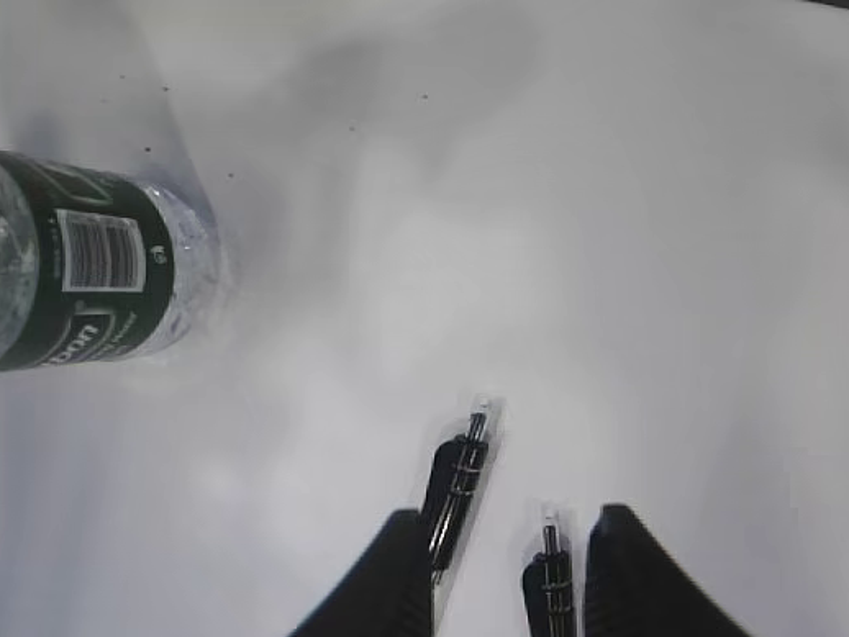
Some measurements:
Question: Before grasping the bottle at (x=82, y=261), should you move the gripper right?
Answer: no

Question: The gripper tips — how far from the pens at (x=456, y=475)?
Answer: 134 mm

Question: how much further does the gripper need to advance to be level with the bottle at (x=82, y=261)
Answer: 106 mm

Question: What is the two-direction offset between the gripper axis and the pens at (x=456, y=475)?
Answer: left: 12 mm / down: 64 mm

